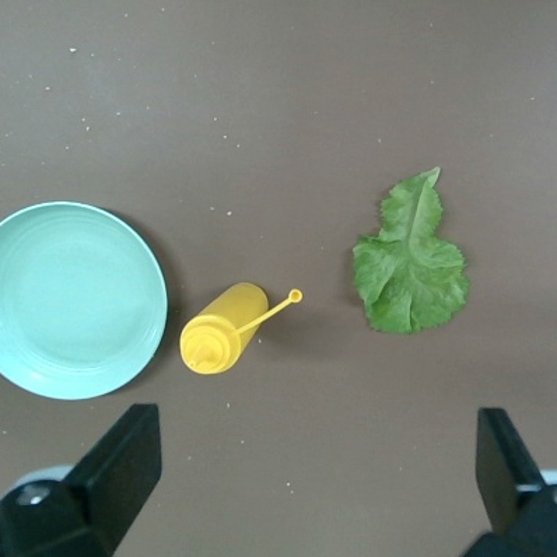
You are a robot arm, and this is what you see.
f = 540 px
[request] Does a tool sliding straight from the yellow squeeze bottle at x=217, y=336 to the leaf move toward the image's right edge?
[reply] Yes.
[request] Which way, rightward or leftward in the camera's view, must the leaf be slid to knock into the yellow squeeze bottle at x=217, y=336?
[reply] Leftward.
